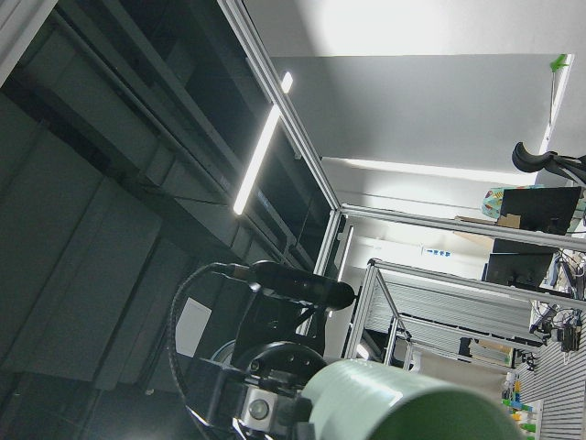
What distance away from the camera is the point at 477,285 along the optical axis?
5.869ft

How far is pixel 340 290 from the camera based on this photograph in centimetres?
35.6

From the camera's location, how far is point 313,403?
0.654 ft

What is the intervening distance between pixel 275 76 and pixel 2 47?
551 mm

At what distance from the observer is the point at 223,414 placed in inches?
8.38

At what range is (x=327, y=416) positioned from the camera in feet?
0.593

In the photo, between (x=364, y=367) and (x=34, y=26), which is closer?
(x=364, y=367)

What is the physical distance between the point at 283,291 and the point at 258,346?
0.152 ft

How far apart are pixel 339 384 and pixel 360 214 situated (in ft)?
4.320

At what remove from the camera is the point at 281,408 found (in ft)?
0.648

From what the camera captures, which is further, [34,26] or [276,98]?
[276,98]

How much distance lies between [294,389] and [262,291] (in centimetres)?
11.0

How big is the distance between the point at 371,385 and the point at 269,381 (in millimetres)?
63

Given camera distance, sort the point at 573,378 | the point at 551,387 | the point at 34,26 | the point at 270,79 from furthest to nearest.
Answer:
the point at 551,387
the point at 573,378
the point at 270,79
the point at 34,26

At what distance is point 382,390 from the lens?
0.540 feet

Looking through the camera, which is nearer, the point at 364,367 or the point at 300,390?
the point at 364,367

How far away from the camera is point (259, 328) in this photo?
13.61 inches

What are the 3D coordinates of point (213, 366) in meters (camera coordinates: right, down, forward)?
(-0.043, 0.080, 0.229)

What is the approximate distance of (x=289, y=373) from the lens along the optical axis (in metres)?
0.293

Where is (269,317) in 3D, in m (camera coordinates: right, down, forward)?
(-0.020, 0.083, 0.353)

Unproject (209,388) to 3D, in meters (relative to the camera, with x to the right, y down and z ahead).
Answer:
(-0.045, 0.090, 0.225)

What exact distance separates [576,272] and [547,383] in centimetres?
63.0

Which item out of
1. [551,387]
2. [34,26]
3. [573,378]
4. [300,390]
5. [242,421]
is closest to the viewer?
[242,421]
